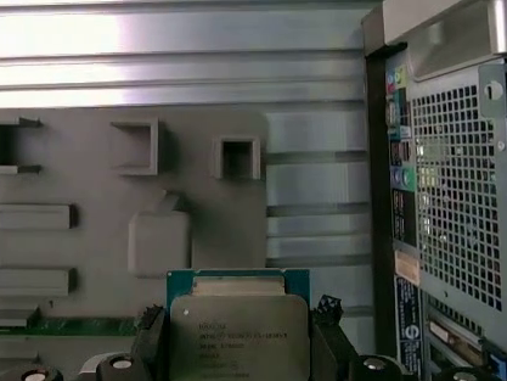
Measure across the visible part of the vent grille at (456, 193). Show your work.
True size ≈ 11.1 cm
Opposite edges: (451, 90), (462, 291)
Apparent size = √((462 − 451)² + (291 − 90)²) = 201 px
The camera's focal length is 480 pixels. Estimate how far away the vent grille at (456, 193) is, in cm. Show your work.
Distance = focal length × true size ÷ apparent size = 480 × 11.1 ÷ 201 = 26.5 cm
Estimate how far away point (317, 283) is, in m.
0.369
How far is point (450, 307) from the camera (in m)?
0.273
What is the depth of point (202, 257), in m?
0.361
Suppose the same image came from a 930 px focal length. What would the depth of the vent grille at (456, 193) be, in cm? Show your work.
Distance = focal length × true size ÷ apparent size = 930 × 11.1 ÷ 201 = 51.4 cm
